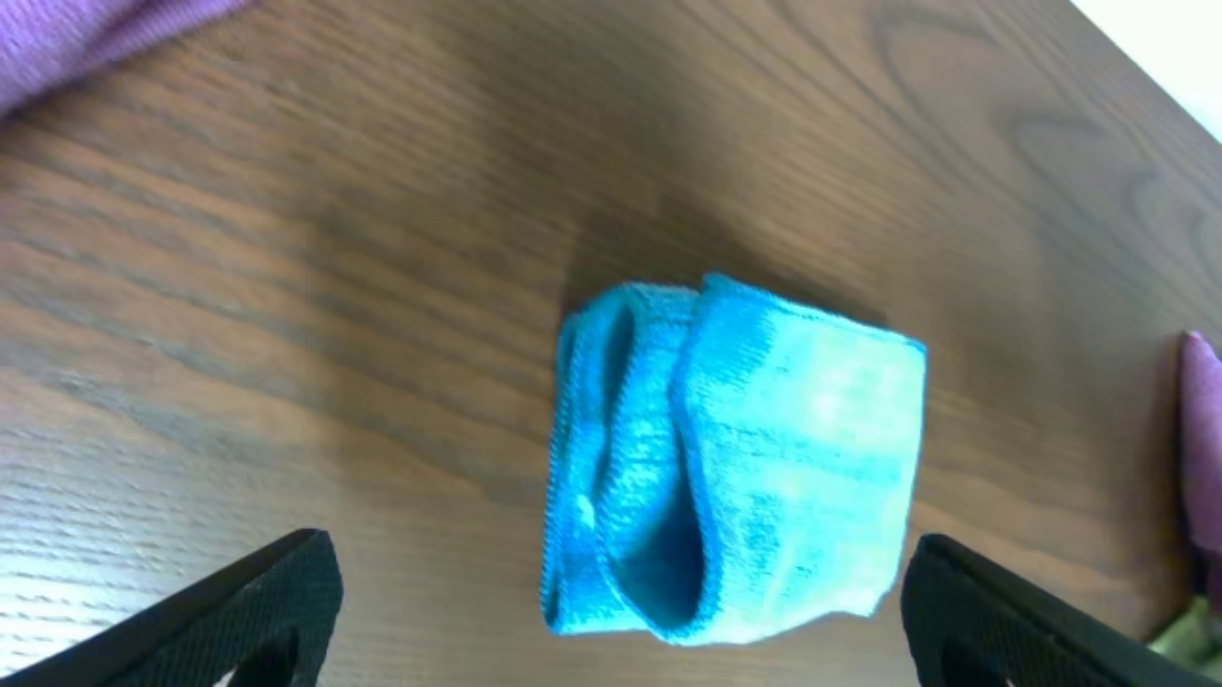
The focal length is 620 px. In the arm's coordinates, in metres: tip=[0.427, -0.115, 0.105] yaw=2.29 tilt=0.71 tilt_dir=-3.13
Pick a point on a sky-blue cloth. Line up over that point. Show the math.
Sky-blue cloth: pixel (736, 439)
Going straight down, the gripper lands at: (434, 468)
Offset right in the image ≈ 0.083 m
Offset up in the image ≈ 0.010 m
Image right, in the arm's axes = (cos(yaw), sin(yaw)) = (cos(2.29), sin(2.29)) = (-0.659, 0.752)
Image up, in the arm's axes = (-sin(yaw), cos(yaw)) = (-0.752, -0.659)
Move = offset right × image right + offset up × image up = 0.083 × (-0.659, 0.752) + 0.010 × (-0.752, -0.659) = (-0.062, 0.056) m
Target = tip + move = (0.427, -0.115) + (-0.062, 0.056) = (0.365, -0.059) m
Distance to move = √((-0.062)² + 0.056²) = 0.084 m
Lined up before the move (within 0.02 m)? 0.084 ≥ 0.02, so no
